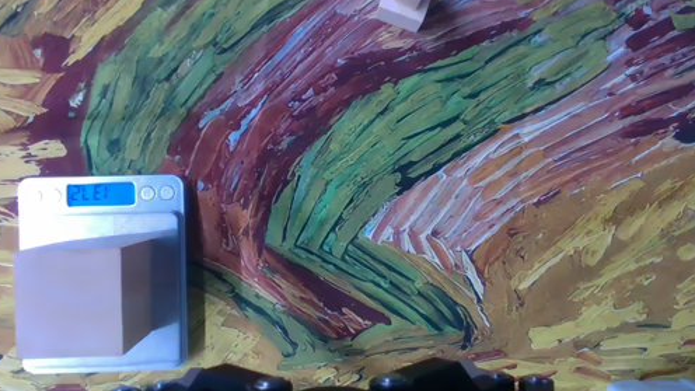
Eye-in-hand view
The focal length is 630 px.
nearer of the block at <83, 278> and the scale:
block
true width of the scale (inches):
3.9
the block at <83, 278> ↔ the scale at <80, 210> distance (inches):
3.0
